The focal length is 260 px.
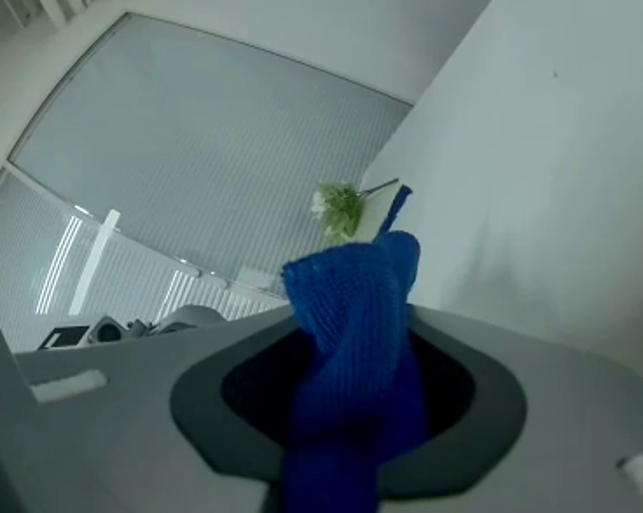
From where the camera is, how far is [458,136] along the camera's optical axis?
239 millimetres

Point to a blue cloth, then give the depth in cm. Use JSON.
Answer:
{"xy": [352, 391], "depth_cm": 7.6}

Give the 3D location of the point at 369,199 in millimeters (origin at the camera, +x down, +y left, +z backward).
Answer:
(-128, -110, -594)

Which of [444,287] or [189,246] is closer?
[444,287]

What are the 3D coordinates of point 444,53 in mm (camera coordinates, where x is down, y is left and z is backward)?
(-912, -561, -886)

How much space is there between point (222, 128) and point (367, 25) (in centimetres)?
83.0

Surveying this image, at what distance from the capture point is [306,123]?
1.095 metres

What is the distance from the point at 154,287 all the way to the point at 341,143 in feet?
3.186

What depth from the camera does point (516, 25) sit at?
0.142 m

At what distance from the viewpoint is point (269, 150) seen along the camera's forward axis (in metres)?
1.069

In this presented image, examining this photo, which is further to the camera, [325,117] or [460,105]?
[325,117]

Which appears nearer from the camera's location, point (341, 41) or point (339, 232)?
point (339, 232)

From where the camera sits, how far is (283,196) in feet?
3.474

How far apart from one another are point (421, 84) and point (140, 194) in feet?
4.680

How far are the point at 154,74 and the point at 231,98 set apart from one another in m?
0.478

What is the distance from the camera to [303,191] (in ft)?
3.501

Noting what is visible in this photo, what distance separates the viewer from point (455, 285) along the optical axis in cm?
20.3

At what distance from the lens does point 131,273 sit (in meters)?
0.984
